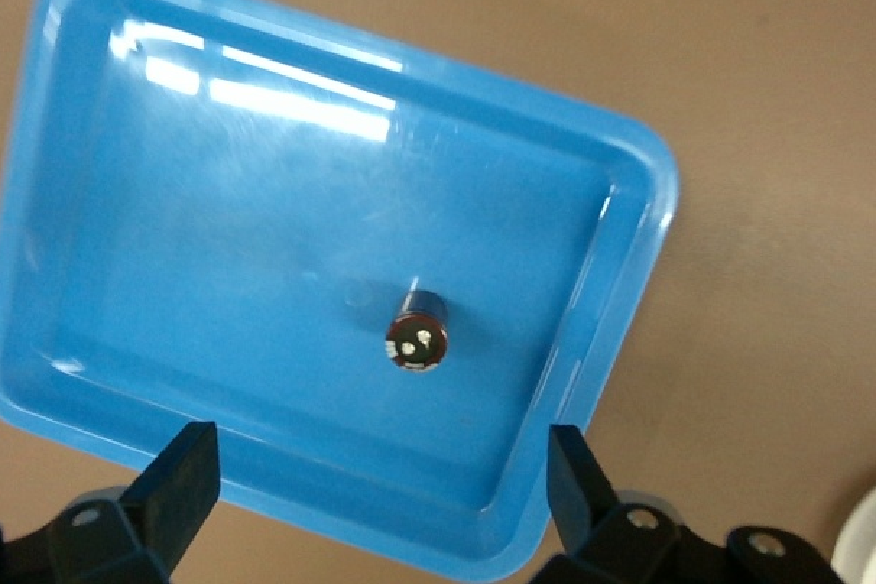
[request] Point to a blue tray. If something is missing from the image, reply 'None'.
[reply] <67, 179>
[request] gap between jaw tips and the capacitor, in inches? A rough figure will do. Number only. If something is missing from the image, reply 'None'.
[reply] 4
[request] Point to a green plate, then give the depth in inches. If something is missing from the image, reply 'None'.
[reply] None
